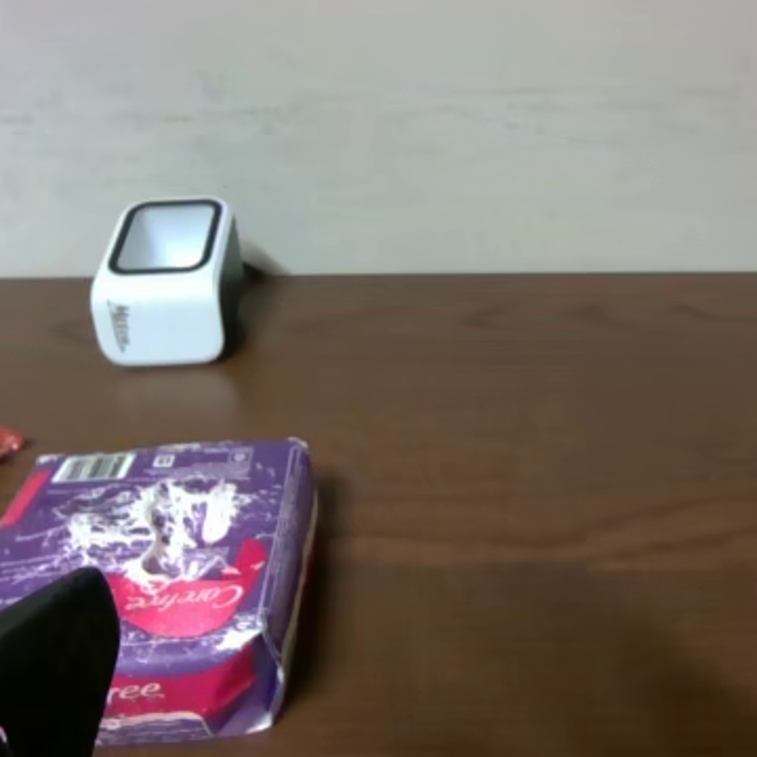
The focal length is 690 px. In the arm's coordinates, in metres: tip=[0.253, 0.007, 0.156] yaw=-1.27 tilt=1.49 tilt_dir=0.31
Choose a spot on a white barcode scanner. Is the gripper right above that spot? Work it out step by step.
White barcode scanner: at (169, 274)
Where the gripper would land: below the image
Error right in the image ≈ -0.194 m
Error up in the image ≈ 0.369 m
Image right, in the arm's axes = (cos(yaw), sin(yaw)) = (cos(-1.27), sin(-1.27)) = (0.296, -0.955)
Image up, in the arm's axes = (-sin(yaw), cos(yaw)) = (0.955, 0.296)
Move = error right × image right + error up × image up = -0.194 × (0.296, -0.955) + 0.369 × (0.955, 0.296) = (0.295, 0.294) m
Goal = tip + move = (0.253, 0.007) + (0.295, 0.294) = (0.548, 0.301) m
Length of the move = √(0.295² + 0.294²) = 0.416 m
Lined up (within 0.02 m)? 0.416 ≥ 0.02, so no
